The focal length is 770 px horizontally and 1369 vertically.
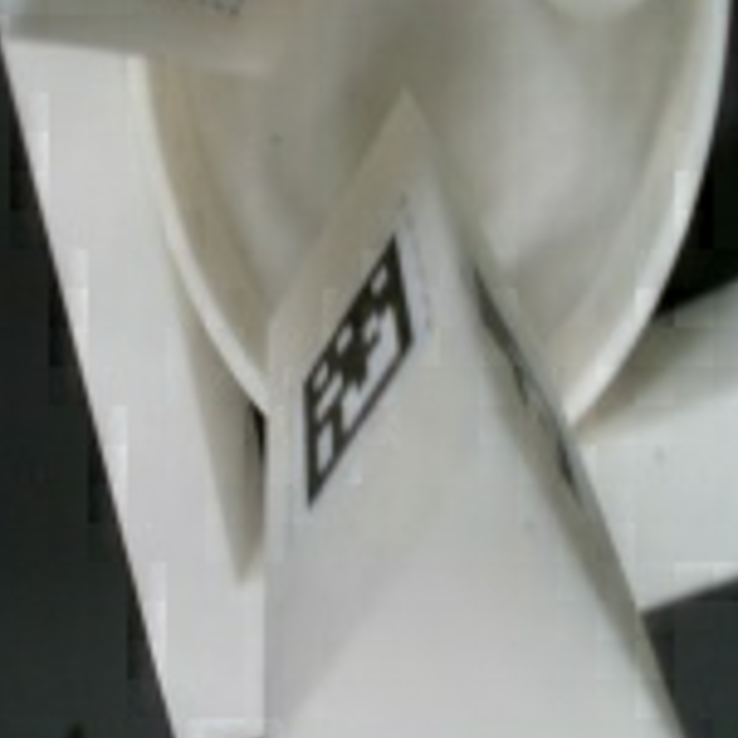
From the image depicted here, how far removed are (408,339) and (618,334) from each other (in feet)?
0.18

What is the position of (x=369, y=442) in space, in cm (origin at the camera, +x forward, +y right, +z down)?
(9.7, 0.0, 0.5)

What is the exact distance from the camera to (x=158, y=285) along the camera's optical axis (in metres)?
0.14

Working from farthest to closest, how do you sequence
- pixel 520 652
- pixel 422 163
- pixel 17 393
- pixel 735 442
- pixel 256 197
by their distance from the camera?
pixel 17 393 > pixel 256 197 > pixel 735 442 > pixel 422 163 > pixel 520 652

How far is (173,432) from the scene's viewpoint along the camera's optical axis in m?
0.15

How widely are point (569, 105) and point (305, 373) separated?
6.6cm

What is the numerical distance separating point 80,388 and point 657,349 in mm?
128

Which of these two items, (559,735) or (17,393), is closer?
(559,735)

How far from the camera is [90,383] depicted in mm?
149

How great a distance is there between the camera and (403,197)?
11.8cm

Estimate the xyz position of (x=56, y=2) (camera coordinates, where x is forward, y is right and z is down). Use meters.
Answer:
(0.078, -0.031, -0.020)

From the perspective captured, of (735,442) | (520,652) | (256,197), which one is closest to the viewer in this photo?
(520,652)

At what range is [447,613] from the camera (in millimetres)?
82

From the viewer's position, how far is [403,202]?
0.12 meters

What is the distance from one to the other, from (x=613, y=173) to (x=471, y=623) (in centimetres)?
8.7

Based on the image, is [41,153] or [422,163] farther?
[41,153]

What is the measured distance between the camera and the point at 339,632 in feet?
0.28

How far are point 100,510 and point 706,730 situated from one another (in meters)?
0.15

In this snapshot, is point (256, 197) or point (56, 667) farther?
point (56, 667)

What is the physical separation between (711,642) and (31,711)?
168 millimetres

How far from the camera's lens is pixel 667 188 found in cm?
13.7

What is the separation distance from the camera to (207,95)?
15.8cm

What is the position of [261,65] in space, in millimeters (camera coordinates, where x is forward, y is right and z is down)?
(130, -18, -29)
